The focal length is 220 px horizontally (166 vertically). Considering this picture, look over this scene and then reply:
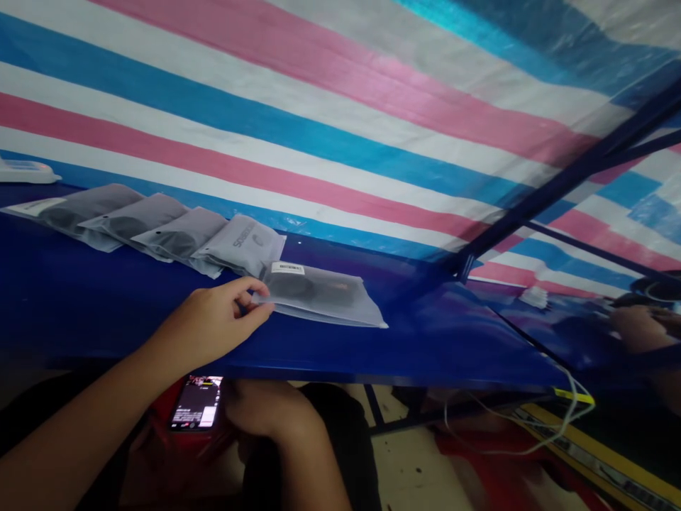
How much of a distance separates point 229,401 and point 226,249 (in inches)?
9.75

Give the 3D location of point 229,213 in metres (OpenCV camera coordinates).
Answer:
(-0.268, -0.136, 0.495)

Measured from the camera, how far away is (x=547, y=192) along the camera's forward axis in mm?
577

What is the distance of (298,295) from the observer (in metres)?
0.294

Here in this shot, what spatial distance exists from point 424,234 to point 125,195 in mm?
672

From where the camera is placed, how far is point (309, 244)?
25.72 inches

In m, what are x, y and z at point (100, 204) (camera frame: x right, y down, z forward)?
(-0.355, -0.100, 0.267)

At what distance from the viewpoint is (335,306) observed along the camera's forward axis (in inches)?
12.15

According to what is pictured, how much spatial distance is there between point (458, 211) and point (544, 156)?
192 millimetres

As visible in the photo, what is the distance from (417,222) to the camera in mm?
610

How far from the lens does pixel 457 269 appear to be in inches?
28.35

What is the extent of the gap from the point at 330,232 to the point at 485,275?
58.8cm

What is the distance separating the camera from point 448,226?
631mm

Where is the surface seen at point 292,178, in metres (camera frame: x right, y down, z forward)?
(-0.105, -0.220, 0.462)

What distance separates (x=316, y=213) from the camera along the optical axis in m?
0.560

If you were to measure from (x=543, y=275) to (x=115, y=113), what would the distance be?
1.296 m

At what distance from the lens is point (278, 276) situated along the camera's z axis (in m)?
0.302

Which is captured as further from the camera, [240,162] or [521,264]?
[521,264]

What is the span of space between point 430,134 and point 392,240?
0.326m
